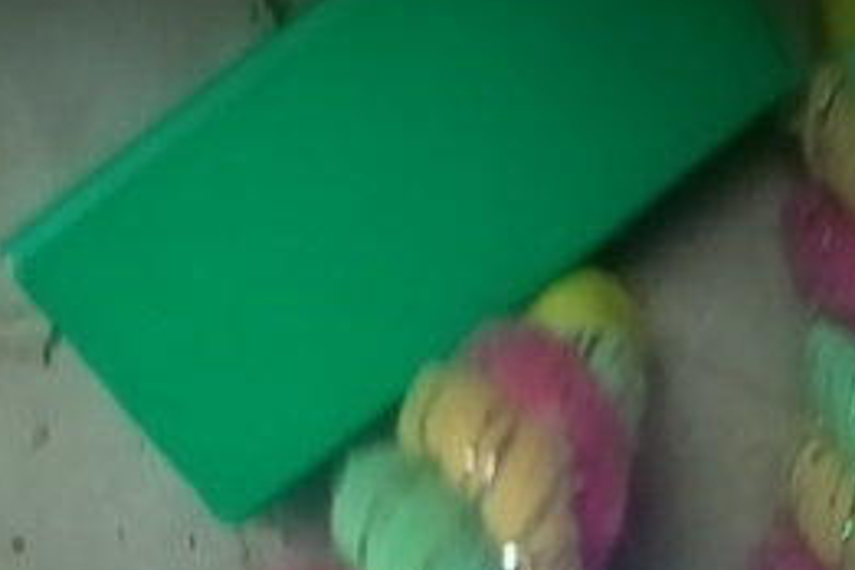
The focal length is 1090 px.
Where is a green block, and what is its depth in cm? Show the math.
Position in the image: (470, 113)
Edge pixels: (306, 14), (527, 299)
Size in the image = sqrt((527 - 306)**2 + (299 - 14)**2) = 361 px
Real size ~ 2.8 cm
Depth = focal length * real size / size in the image = 1090 * 2.8 / 361 = 8.5 cm
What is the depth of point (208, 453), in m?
0.085
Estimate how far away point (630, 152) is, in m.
0.088
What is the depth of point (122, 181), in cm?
8.2
